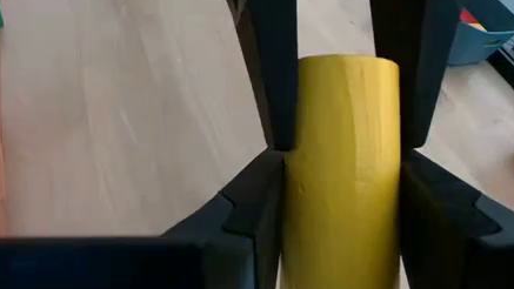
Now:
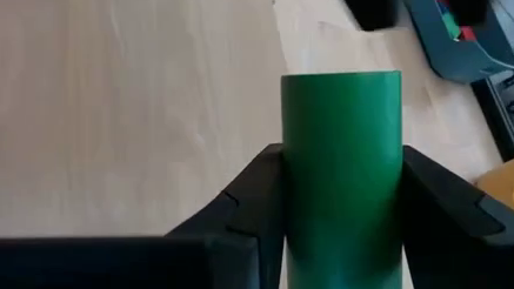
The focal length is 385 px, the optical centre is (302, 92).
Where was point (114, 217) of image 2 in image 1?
hidden
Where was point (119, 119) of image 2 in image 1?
[148, 201]
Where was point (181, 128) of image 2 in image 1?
[202, 193]
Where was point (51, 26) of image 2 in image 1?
[81, 145]
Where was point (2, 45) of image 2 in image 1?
[49, 172]
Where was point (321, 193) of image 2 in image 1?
moved
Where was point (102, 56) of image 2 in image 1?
[125, 155]
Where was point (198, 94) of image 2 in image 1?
[210, 160]
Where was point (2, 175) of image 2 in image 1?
hidden
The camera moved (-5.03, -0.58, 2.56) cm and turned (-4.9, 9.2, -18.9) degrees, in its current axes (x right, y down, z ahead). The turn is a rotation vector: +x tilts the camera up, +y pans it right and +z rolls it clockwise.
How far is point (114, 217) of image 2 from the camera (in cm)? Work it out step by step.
In image 1: hidden, so can't triangulate
Depth ≈ 16.6 cm
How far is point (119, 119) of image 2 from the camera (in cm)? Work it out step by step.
In image 1: (148, 201)
Lens distortion: small
Without the rotation = (148, 201) rotated by (4.9, -9.2, 18.9) degrees = (50, 105)
Shift in x = 50 - 119 = -69 px
Pixels from centre = 50 - 302 = -252 px
Depth = (focal length · move right - pixels from centre · move ahead) / shift = (385 · (-5.03) - (-252) · 2.56) / (-69) = (-1936.55 - (-645.12)) / (-69) = -1291.43 / (-69) = 18.7 cm
